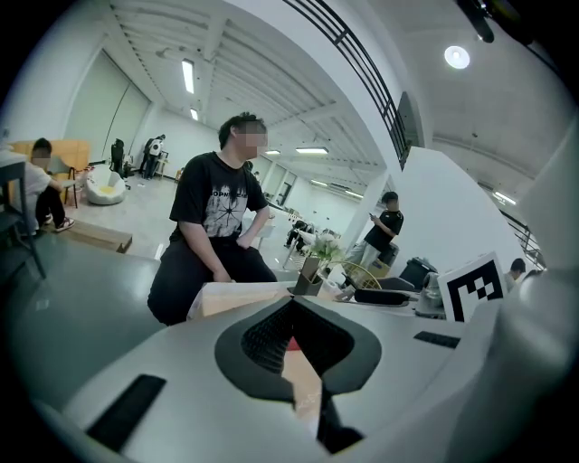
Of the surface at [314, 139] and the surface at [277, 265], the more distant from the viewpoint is the surface at [314, 139].
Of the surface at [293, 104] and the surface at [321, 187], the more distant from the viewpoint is the surface at [321, 187].
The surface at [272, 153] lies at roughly four hundred sixty-two centimetres from the camera.
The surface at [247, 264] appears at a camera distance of seventy centimetres.
